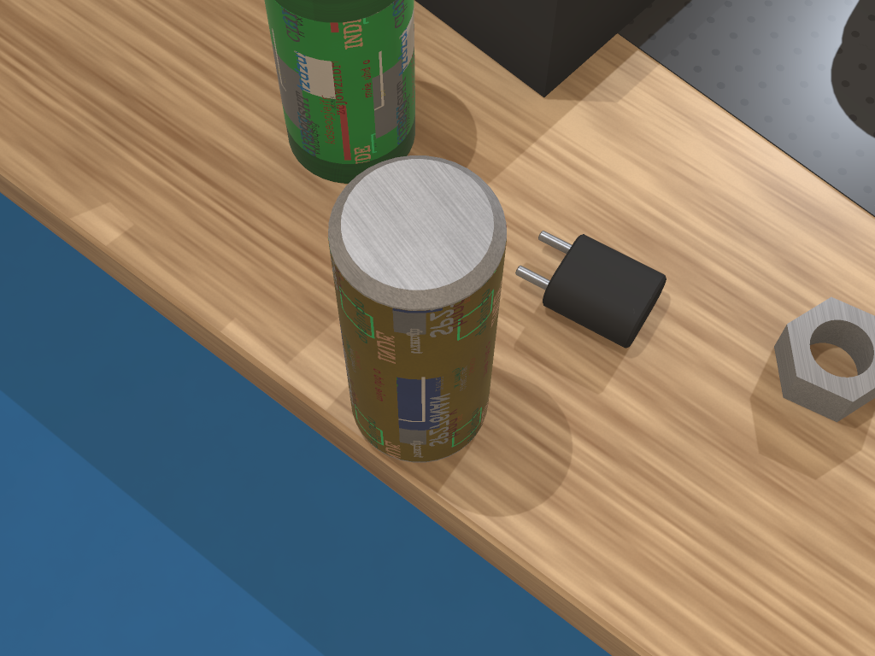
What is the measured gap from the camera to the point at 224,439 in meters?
1.215

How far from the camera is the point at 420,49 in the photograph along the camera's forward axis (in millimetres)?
563

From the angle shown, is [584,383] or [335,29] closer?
[335,29]

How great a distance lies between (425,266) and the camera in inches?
14.15

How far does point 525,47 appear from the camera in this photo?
1.751 feet

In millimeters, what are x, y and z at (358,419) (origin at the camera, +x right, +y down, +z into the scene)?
(-30, 34, 466)

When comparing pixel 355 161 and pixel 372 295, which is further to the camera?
pixel 355 161

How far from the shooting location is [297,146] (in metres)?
0.524

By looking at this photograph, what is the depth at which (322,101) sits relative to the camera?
0.480m

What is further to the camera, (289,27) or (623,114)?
(623,114)

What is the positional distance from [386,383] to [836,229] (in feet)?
0.734

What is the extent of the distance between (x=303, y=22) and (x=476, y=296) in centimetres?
13.8

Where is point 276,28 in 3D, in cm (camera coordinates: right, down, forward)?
(-5.9, -11.0, 45.8)

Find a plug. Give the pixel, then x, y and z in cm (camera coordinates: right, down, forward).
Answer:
[599, 288], at (6.3, -1.5, 48.6)

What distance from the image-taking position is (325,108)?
1.589 feet

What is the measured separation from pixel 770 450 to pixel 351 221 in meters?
0.205

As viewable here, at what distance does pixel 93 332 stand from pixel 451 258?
972 millimetres

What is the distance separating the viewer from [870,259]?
1.693 ft
